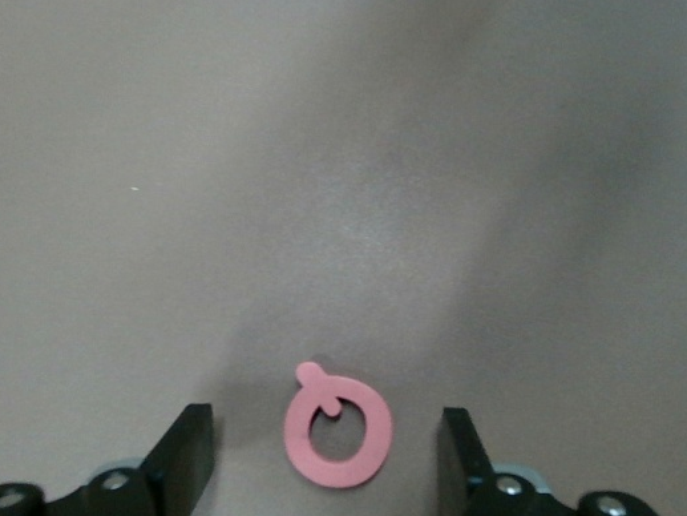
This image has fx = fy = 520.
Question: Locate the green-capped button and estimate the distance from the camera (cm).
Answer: I can't spot any green-capped button.

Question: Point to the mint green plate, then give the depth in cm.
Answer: I can't answer that: there isn't a mint green plate in the photo.

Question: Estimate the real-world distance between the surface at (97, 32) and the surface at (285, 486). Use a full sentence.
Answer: The vector from the surface at (97, 32) to the surface at (285, 486) has a length of 18.2 centimetres.

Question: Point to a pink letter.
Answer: (338, 426)

